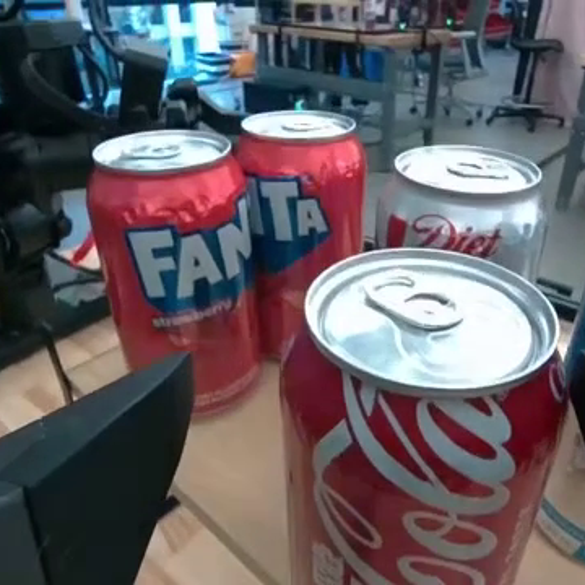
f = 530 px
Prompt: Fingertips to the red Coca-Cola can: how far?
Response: About 1.4 cm

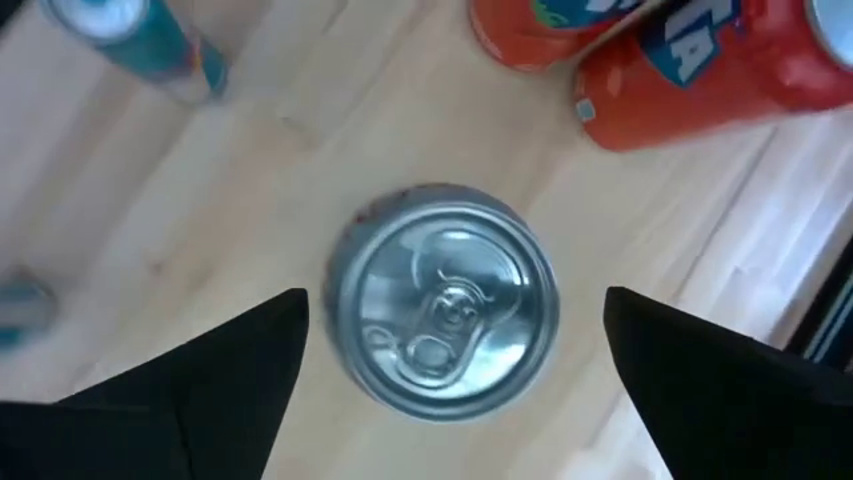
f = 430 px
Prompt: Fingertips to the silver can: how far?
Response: About 7.9 cm

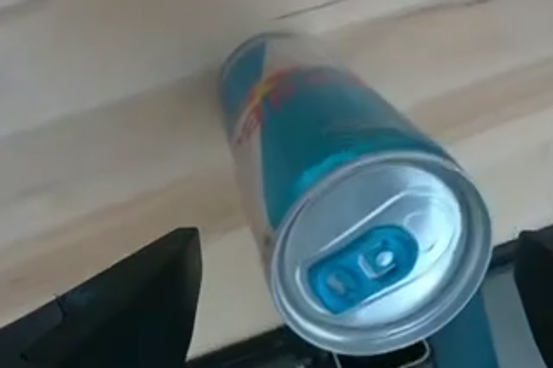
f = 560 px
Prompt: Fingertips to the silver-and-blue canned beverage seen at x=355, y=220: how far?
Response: About 1.1 cm

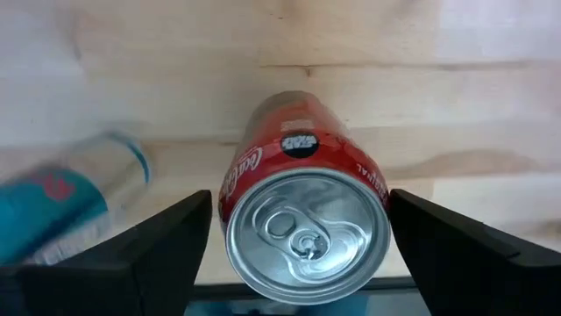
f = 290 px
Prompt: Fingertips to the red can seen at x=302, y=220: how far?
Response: About 1.4 cm

